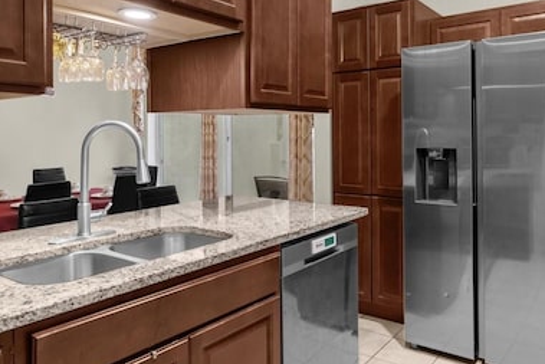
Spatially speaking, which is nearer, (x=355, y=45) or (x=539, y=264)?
(x=539, y=264)

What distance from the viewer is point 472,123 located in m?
2.66

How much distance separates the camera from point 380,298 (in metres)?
3.43

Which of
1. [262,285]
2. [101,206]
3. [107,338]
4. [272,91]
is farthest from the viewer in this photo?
[101,206]

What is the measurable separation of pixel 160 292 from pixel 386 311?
8.00ft

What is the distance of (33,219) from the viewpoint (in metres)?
2.44

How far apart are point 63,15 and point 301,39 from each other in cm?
112

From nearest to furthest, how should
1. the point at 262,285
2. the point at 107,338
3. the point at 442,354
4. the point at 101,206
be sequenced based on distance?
the point at 107,338, the point at 262,285, the point at 442,354, the point at 101,206

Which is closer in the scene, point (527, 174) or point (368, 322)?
point (527, 174)

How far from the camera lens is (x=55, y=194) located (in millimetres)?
3368

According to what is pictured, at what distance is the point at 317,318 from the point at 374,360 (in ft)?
3.45

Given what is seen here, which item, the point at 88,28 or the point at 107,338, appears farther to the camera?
the point at 88,28

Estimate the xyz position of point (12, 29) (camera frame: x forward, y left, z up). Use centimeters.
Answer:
(127, 73, 43)

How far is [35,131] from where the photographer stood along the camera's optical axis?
438 centimetres

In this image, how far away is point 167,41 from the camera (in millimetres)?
2217

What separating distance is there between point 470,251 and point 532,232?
1.15 feet

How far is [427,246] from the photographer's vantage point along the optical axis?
9.53 ft

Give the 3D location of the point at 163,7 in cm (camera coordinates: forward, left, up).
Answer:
(168, 41, 65)

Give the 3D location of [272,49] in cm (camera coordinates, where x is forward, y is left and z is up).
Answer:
(215, 0, 63)

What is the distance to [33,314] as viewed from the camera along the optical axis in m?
1.06

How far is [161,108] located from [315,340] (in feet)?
4.38

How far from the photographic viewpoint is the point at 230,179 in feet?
13.7

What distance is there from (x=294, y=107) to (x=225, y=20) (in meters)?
0.62
